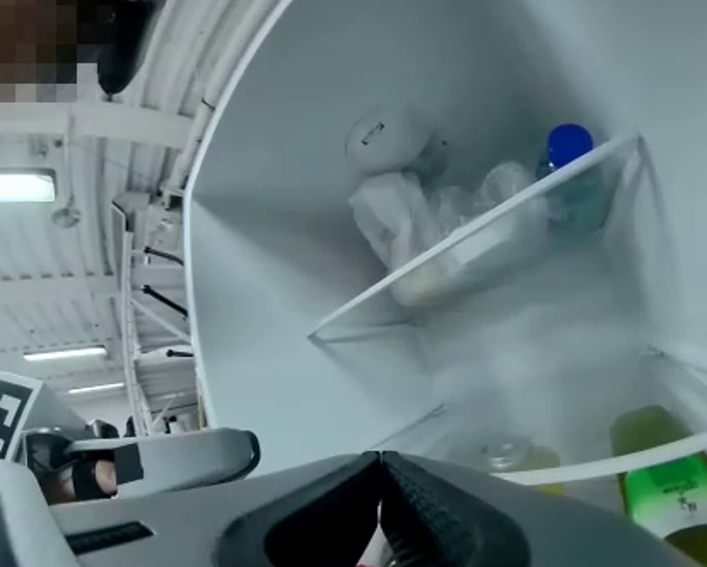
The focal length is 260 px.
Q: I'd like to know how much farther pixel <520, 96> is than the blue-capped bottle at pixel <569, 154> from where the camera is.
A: ~11.4cm
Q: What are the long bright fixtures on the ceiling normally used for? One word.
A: Lighting
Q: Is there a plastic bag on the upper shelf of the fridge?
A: Yes, a crumpled clear or whitish plastic bag is sitting on the upper shelf.
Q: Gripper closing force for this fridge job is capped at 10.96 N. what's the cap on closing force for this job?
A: 10.96 N
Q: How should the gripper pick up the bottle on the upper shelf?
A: Grip it gently around the body and keep it upright as you lift it clear of the shelf.
